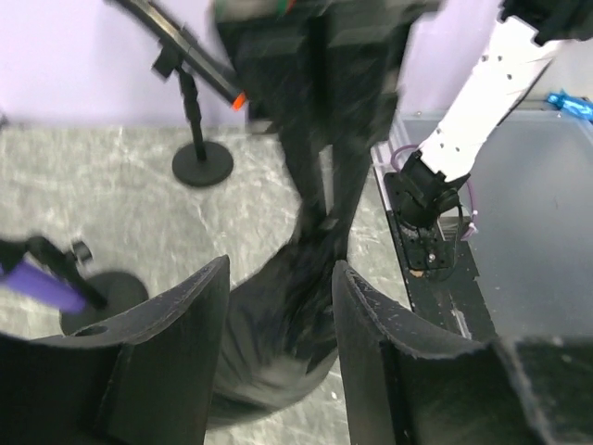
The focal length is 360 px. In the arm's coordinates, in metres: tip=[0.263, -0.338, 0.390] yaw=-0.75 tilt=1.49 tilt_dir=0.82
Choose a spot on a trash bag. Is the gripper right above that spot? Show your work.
Trash bag: at (279, 348)
Where the gripper would land: (280, 304)
Offset right in the image ≈ 0.000 m
Offset up in the image ≈ -0.015 m
Image right, in the arm's axes = (cos(yaw), sin(yaw)) = (cos(-0.75), sin(-0.75)) = (0.732, -0.682)
Image up, in the arm's axes = (-sin(yaw), cos(yaw)) = (0.682, 0.732)
Move = offset right × image right + offset up × image up = 0.000 × (0.732, -0.682) + (-0.015) × (0.682, 0.732) = (-0.010, -0.011) m
Goal = tip + move = (0.263, -0.338) + (-0.010, -0.011) = (0.253, -0.349) m
Distance to move = √((-0.010)² + (-0.011)²) = 0.015 m
Lined up (within 0.02 m)? 0.015 < 0.02, so yes
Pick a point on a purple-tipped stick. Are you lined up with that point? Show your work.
Purple-tipped stick: at (28, 280)
Where the gripper would land: (280, 304)
Offset right in the image ≈ -0.266 m
Offset up in the image ≈ 0.092 m
Image right, in the arm's axes = (cos(yaw), sin(yaw)) = (cos(-0.75), sin(-0.75)) = (0.732, -0.682)
Image up, in the arm's axes = (-sin(yaw), cos(yaw)) = (0.682, 0.732)
Move = offset right × image right + offset up × image up = -0.266 × (0.732, -0.682) + 0.092 × (0.682, 0.732) = (-0.132, 0.249) m
Goal = tip + move = (0.263, -0.338) + (-0.132, 0.249) = (0.131, -0.089) m
Distance to move = √((-0.132)² + 0.249²) = 0.282 m
Lined up (within 0.02 m)? 0.282 ≥ 0.02, so no
